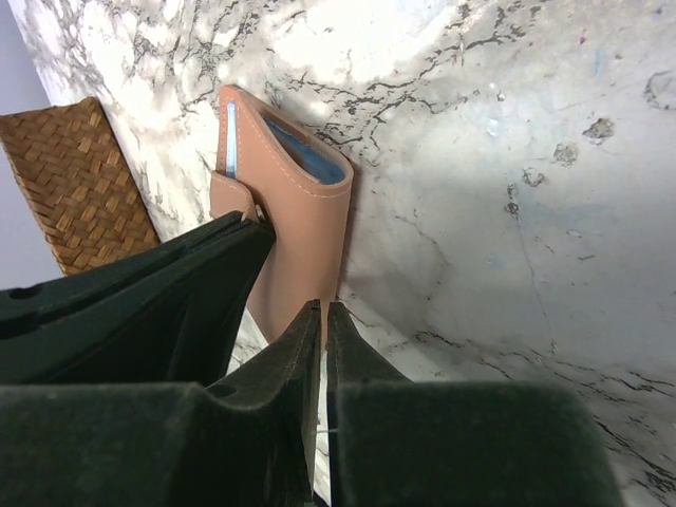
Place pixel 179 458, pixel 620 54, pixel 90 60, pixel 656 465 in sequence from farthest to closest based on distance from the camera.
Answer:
pixel 90 60, pixel 656 465, pixel 620 54, pixel 179 458

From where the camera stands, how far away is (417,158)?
0.372 feet

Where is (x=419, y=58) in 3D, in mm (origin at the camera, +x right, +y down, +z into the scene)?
(19, -48, 101)

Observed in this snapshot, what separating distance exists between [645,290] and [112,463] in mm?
93

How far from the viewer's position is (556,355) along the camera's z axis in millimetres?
103

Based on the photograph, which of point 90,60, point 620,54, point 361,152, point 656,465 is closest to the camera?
point 620,54

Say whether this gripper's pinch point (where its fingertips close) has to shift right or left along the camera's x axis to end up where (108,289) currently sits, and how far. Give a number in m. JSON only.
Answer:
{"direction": "left", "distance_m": 0.072}

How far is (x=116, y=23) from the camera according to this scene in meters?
0.26

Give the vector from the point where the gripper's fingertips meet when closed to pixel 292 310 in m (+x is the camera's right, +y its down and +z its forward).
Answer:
(-0.016, 0.004, 0.035)

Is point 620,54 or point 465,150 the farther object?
point 465,150

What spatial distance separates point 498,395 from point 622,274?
0.225 feet

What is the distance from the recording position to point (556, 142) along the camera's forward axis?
3.30 inches

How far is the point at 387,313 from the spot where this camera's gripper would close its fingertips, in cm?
2.3

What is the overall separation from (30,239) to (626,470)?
0.80 meters

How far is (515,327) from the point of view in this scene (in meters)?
0.11

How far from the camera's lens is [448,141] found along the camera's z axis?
0.10 m

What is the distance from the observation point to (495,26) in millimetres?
84

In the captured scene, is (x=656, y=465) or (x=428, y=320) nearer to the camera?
(x=656, y=465)

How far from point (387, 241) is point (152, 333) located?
0.09 meters

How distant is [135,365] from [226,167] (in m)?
0.09

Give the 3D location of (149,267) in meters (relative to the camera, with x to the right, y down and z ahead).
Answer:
(-0.068, 0.004, 0.147)

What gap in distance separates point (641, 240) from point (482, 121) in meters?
0.04

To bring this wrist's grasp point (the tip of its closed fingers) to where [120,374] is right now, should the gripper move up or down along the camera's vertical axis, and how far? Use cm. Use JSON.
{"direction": "down", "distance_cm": 1.9}

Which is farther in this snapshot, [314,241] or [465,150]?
[314,241]

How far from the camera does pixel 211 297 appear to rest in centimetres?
15.6

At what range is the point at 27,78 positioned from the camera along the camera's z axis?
1.985 ft

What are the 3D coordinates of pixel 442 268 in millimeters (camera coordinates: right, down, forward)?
(30, 4, 122)
